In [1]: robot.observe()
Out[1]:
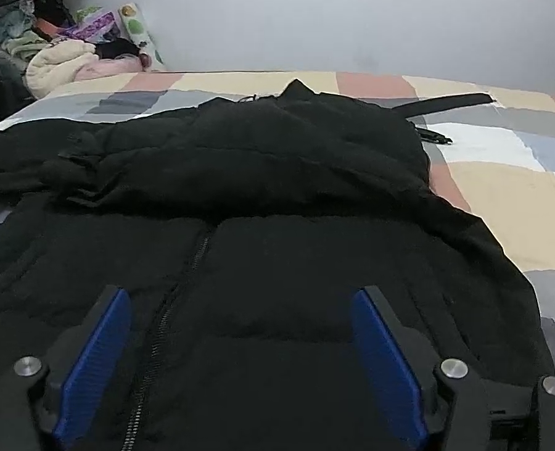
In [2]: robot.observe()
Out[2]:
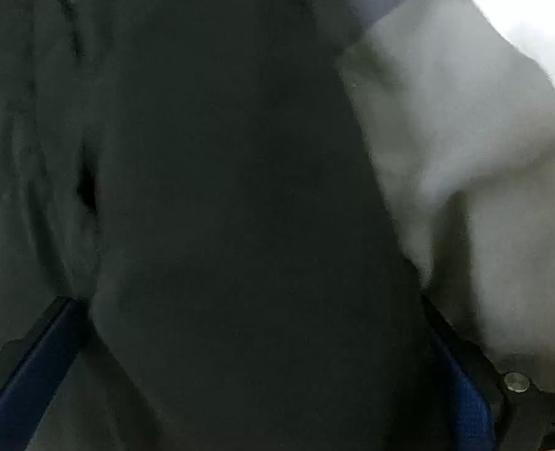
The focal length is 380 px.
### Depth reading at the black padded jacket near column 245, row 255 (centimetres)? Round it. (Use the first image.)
The estimated depth of the black padded jacket near column 245, row 255 from the camera is 33 centimetres.

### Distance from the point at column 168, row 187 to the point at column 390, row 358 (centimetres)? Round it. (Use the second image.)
The 3D distance between the point at column 390, row 358 and the point at column 168, row 187 comes to 5 centimetres.

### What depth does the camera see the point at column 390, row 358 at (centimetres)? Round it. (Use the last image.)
The scene depth at the point at column 390, row 358 is 7 centimetres.

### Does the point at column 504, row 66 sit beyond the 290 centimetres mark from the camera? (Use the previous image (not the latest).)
No.

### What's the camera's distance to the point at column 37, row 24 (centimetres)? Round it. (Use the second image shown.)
The estimated depth of the point at column 37, row 24 from the camera is 12 centimetres.

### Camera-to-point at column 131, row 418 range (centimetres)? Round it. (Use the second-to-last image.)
From the look of it, the point at column 131, row 418 is 21 centimetres from the camera.

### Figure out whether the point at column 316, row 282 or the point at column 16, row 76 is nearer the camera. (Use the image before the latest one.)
Between the point at column 16, row 76 and the point at column 316, row 282, the one more in the foreground is the point at column 316, row 282.

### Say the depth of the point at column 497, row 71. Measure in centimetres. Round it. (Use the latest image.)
The distance from the camera to the point at column 497, row 71 is 7 centimetres.

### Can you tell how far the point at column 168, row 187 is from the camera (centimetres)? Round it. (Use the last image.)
Relative to the camera, the point at column 168, row 187 sits at a depth of 7 centimetres.

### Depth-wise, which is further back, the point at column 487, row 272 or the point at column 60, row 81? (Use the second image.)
Between the point at column 487, row 272 and the point at column 60, row 81, the object deeper in the scene is the point at column 60, row 81.

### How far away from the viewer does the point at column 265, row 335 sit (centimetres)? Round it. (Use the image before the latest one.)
The distance from the camera to the point at column 265, row 335 is 25 centimetres.

